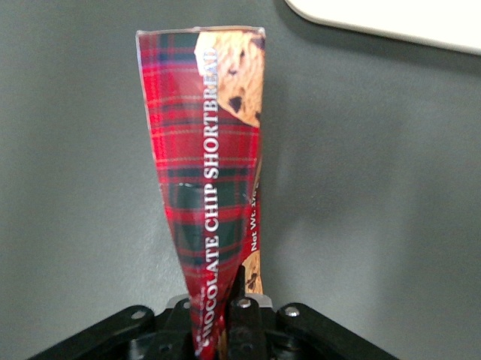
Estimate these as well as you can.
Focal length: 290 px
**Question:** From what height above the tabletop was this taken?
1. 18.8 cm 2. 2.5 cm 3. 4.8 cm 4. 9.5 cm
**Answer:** 1

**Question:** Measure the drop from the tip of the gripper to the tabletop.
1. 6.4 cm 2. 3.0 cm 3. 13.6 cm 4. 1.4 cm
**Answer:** 2

